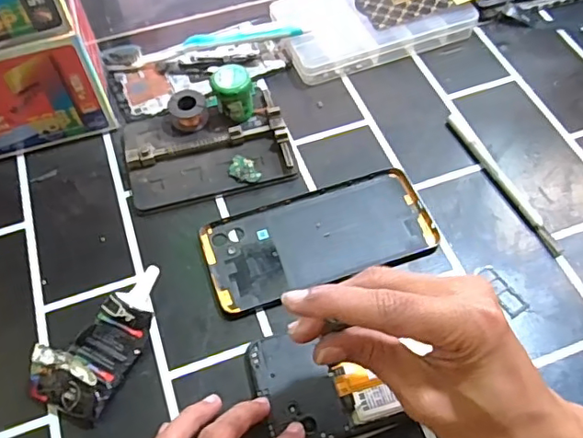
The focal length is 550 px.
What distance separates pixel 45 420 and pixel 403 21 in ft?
1.372

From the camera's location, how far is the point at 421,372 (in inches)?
10.20

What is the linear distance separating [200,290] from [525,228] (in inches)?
9.41

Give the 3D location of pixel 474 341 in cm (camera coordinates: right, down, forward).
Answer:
(7.8, 5.2, 23.5)

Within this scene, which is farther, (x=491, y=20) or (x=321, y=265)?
(x=491, y=20)

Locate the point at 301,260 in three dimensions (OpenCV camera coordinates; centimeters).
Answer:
(0.7, 3.0, 39.2)

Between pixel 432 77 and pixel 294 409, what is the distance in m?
0.311

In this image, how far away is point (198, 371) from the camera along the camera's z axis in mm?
356

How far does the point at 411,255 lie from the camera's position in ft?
1.306

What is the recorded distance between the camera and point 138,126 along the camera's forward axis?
461 mm

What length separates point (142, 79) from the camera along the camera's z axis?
496 mm

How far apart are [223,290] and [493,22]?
1.188 ft

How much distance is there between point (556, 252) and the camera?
0.394 metres

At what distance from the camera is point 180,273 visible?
1.288ft

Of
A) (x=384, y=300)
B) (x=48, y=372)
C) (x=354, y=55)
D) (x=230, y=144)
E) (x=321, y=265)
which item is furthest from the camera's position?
(x=354, y=55)

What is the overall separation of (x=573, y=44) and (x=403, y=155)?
215 mm

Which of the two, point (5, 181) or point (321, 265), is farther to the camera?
point (5, 181)

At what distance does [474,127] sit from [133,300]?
301 mm

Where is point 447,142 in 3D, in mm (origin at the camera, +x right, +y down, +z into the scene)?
(126, -62, 448)

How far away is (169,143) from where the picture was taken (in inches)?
17.42

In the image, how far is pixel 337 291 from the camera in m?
0.240

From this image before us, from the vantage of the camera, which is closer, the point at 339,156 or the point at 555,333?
the point at 555,333

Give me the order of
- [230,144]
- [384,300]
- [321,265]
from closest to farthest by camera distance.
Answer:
[384,300] → [321,265] → [230,144]
